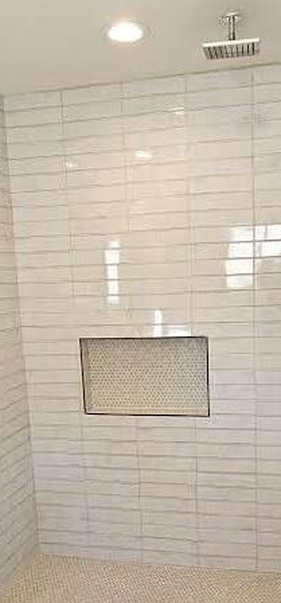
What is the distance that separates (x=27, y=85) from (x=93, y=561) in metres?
2.32

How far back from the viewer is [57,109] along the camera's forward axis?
9.35ft

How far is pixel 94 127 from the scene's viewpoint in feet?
9.21

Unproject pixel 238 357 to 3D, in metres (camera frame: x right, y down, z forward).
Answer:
(0.45, 0.27, 2.68)

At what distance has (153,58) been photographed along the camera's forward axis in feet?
8.19

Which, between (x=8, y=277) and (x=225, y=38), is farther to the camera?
(x=8, y=277)

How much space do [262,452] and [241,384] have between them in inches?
13.4

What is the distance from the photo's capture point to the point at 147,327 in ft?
9.20

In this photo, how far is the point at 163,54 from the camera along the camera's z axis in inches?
96.7

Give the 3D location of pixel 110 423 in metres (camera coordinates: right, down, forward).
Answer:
(-0.15, 0.61, 2.87)

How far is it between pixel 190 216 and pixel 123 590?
1.76 m

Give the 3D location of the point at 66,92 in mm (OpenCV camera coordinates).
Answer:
(-336, -941, 2835)

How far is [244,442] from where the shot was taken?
106 inches

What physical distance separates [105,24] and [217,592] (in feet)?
7.78

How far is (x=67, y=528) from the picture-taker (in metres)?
2.97

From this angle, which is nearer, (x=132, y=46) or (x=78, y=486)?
(x=132, y=46)

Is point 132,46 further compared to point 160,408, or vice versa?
point 160,408

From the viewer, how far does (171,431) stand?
110 inches

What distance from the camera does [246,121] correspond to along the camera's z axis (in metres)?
2.62

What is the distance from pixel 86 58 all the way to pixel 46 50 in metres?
0.17

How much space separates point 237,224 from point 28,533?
6.08 feet
